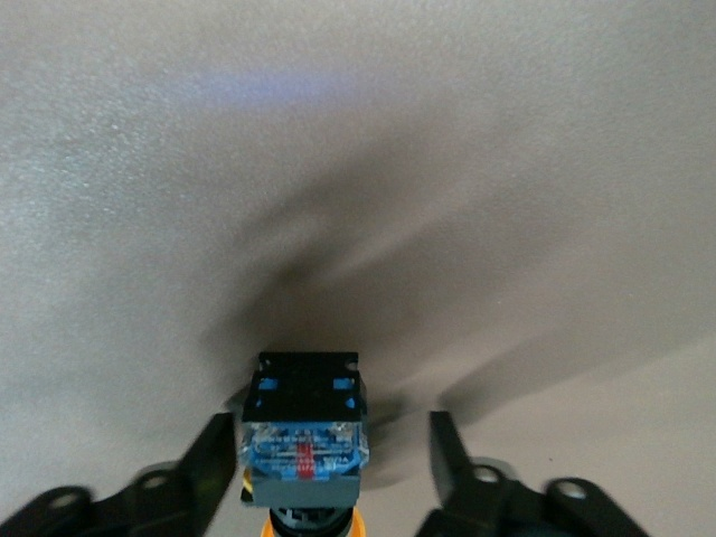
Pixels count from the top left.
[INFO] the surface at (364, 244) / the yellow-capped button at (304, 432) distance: 5.6 cm
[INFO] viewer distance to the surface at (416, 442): 16.7 cm
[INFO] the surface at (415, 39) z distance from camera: 9.6 cm
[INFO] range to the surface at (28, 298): 12.8 cm
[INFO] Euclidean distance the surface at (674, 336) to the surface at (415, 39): 12.7 cm
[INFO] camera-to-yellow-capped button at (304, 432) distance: 12.3 cm
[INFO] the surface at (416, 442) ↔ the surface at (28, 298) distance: 14.0 cm
